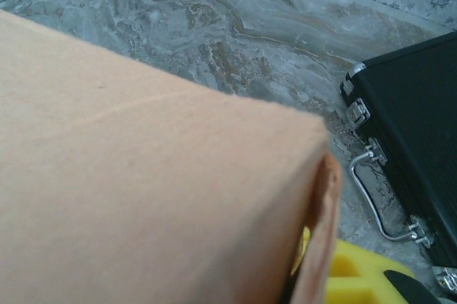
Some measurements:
How far is the black case seen at x=422, y=98 from where the fingertips are, in cm? Reply in plain English.
Answer:
Straight-line range from the fingertips to the black case seen at x=422, y=98: 32.4 cm.
fingers to the silver latch seen at x=451, y=278 how far
(in cm) Use a full sentence.
Answer:
From the fingertips, the distance to the silver latch seen at x=451, y=278 comes to 31.0 cm.
How much approach distance remains between the fingertips and the metal handle seen at x=369, y=156, in cm? Use a full sentence.
Answer:
Looking down the gripper's axis, the fingertips are behind the metal handle seen at x=369, y=156 by 23.5 cm.
Which direction and how far sideways to align the fingertips with the metal handle seen at x=369, y=156, in cm? Use a full sentence.
Answer:
To be in line with the metal handle seen at x=369, y=156, the fingertips should slide 14.3 cm right.
